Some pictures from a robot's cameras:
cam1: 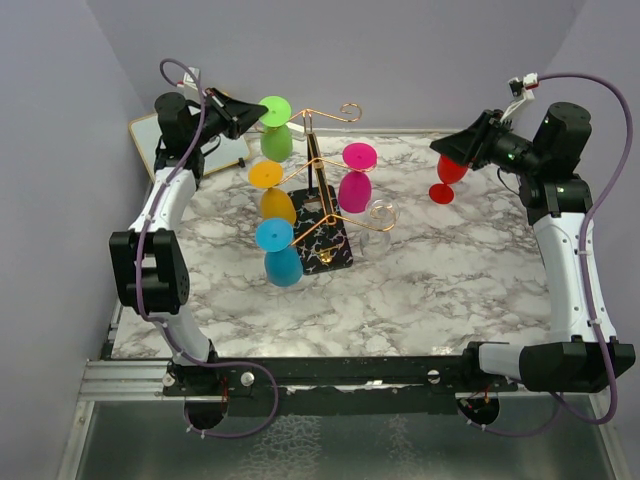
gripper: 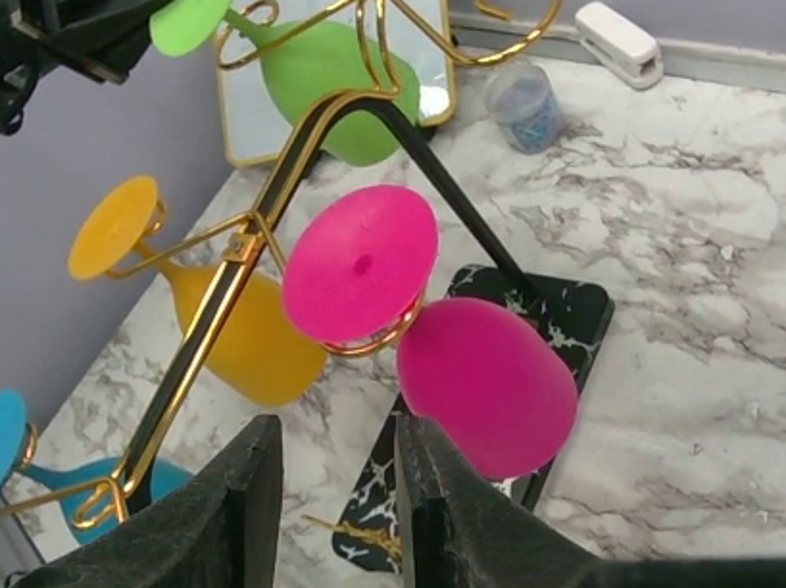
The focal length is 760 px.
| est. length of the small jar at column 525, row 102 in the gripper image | 0.081 m |
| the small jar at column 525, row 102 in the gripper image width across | 0.055 m |
